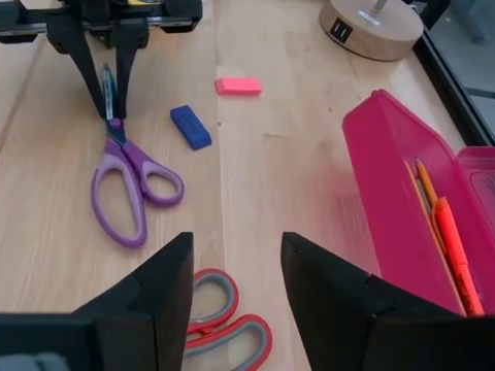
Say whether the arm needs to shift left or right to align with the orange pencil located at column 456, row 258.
For the orange pencil located at column 456, row 258, it's right.
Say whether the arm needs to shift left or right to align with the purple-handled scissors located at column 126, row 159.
For the purple-handled scissors located at column 126, row 159, it's left.
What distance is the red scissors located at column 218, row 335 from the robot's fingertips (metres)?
approx 0.134m
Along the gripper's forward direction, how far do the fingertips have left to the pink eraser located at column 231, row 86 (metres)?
Around 0.282m forward.
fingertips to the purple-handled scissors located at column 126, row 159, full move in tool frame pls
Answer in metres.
It's 0.078m left, 0.022m down and 0.181m forward.
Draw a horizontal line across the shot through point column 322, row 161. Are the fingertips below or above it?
The fingertips appear below point column 322, row 161 in the shot.
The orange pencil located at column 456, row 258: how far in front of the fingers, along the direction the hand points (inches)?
5.5in more.
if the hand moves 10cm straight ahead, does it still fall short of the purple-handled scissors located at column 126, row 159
Yes
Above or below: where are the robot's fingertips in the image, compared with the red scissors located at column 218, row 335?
The robot's fingertips appear above the red scissors located at column 218, row 335 in the image.
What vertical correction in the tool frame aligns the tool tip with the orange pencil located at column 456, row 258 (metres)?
It's 0.094m down.
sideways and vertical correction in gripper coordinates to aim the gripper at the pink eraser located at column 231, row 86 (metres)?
Move 0.018m right and 0.032m up.
